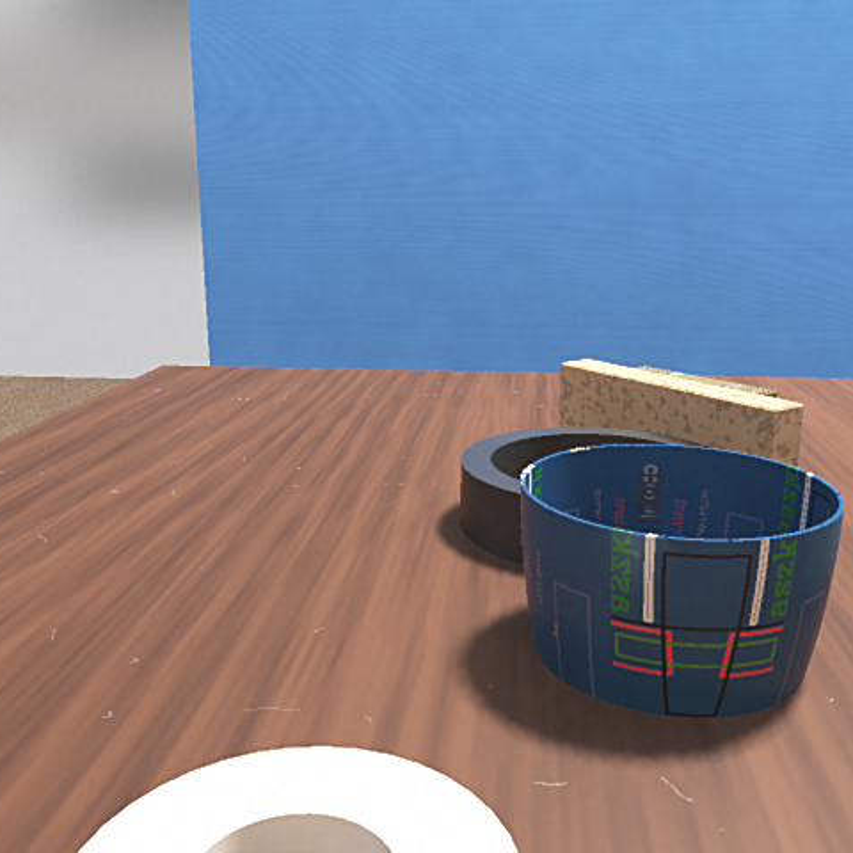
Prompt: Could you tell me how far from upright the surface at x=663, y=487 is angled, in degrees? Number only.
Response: 4

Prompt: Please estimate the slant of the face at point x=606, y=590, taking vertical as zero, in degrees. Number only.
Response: 4

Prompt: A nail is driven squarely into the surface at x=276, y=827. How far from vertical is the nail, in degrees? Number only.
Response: 90

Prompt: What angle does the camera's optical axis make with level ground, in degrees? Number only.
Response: 14

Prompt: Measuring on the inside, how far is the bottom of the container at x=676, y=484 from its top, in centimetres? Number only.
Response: 3.9

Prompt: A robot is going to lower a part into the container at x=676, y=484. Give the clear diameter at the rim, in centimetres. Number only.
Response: 7.6

